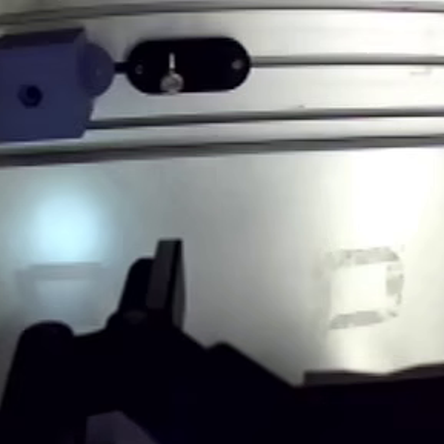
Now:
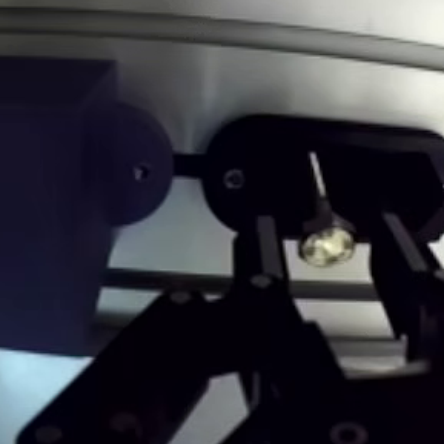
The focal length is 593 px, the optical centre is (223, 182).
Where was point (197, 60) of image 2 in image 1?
[118, 22]
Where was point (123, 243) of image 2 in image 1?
[97, 105]
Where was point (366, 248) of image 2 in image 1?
[208, 95]
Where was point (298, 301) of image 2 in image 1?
[182, 126]
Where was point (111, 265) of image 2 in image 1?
[92, 117]
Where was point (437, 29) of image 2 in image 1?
out of view
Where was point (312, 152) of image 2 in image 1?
[171, 53]
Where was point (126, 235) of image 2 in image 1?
[98, 101]
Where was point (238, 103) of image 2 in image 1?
[138, 38]
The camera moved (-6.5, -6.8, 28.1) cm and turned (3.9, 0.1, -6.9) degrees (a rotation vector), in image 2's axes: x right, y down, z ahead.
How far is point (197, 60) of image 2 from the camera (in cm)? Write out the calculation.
In image 1: (118, 22)
Lens distortion: too large to triangulate
Estimated depth ≈ 20.4 cm
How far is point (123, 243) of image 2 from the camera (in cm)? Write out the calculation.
In image 1: (97, 105)
Lens distortion: small
Corrected for the turn = (97, 105) rotated by (-3.9, -0.1, 6.9) degrees = (105, 131)
Shift in y = 131 − 243 = -112 px
Pixels from centre = 131 − 182 = -51 px
Depth = (focal length × move down − pixels from centre × move ahead) / shift = (593 × (-6.8) − (-51) × 28.1) / (-112) = (-4032.4 − (-1433.1)) / (-112) = -2599.3 / (-112) = 23.2 cm
